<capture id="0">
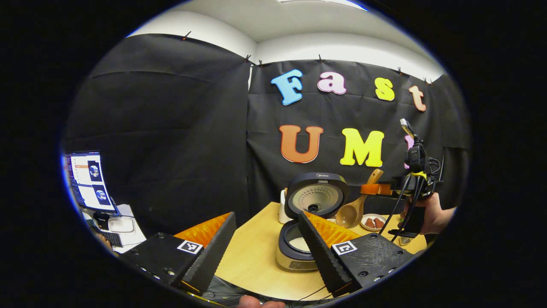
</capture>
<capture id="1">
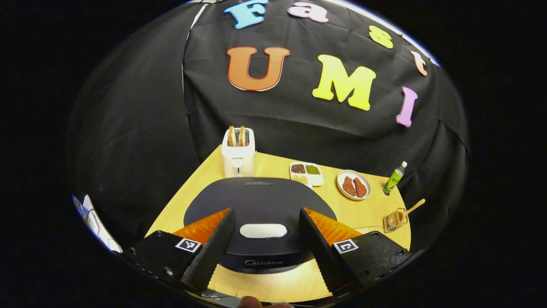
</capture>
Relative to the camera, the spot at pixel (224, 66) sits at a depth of 54 cm.
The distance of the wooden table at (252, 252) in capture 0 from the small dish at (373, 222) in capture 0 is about 68 cm.
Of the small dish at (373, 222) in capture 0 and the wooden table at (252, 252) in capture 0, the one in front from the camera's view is the wooden table.
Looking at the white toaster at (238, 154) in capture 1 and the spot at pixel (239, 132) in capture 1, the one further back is the spot at pixel (239, 132) in capture 1.
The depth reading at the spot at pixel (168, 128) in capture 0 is 55 cm.
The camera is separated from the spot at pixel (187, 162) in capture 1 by 81 cm.
